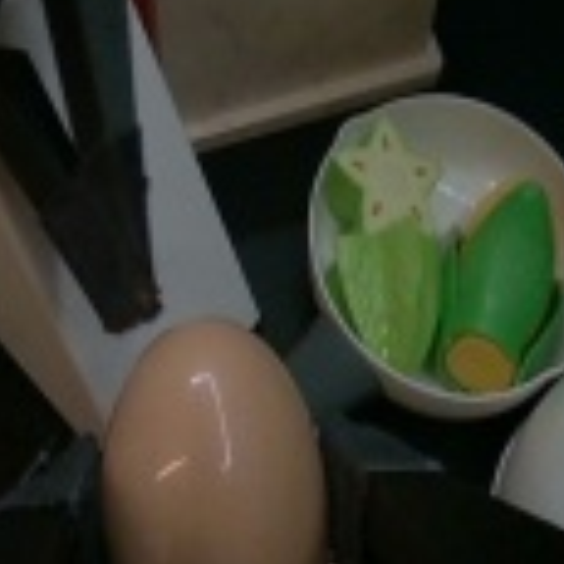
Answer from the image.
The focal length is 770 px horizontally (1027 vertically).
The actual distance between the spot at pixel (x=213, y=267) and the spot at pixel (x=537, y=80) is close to 0.20 m.
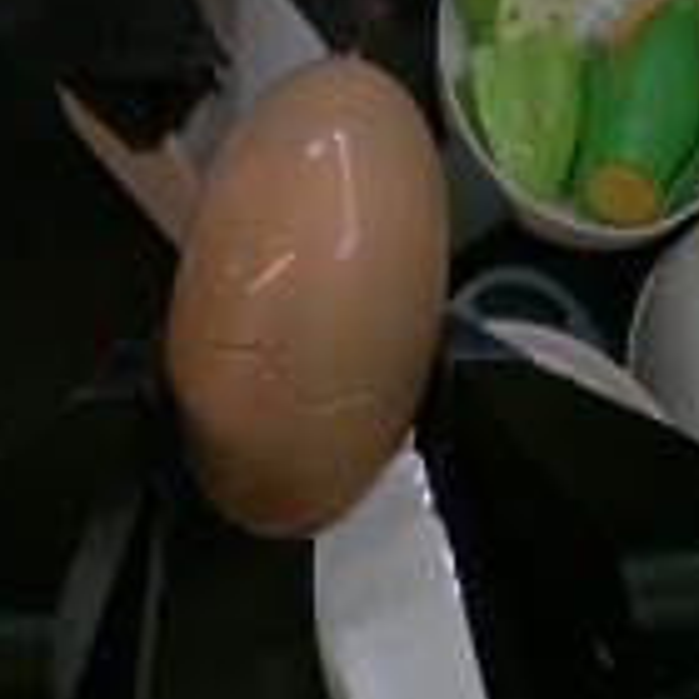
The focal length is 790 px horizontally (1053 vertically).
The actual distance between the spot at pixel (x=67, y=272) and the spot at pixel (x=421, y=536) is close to 0.15 m.
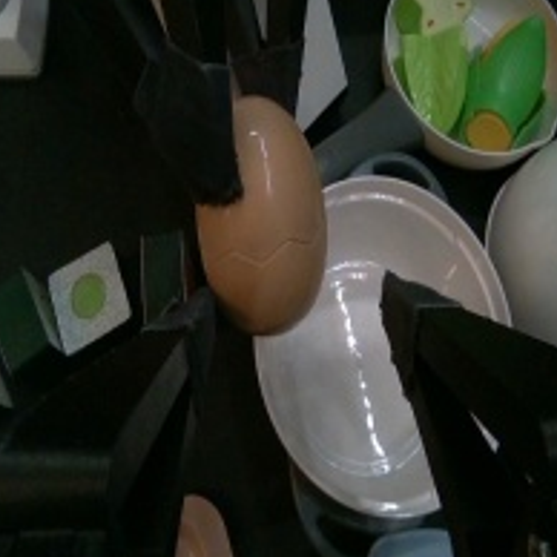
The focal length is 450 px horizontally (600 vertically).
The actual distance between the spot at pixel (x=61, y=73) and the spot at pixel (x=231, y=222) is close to 0.23 m.
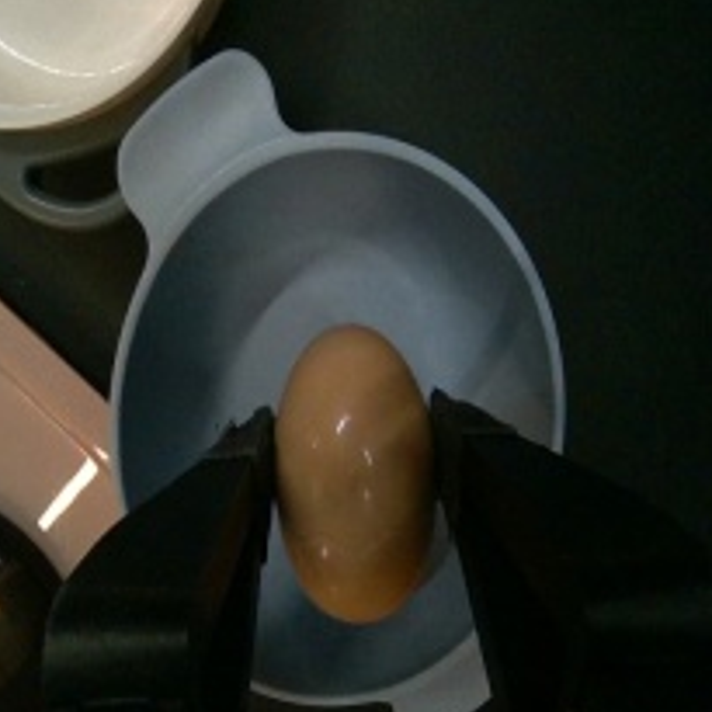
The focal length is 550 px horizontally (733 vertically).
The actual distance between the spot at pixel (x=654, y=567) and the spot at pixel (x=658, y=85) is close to 0.15 m.
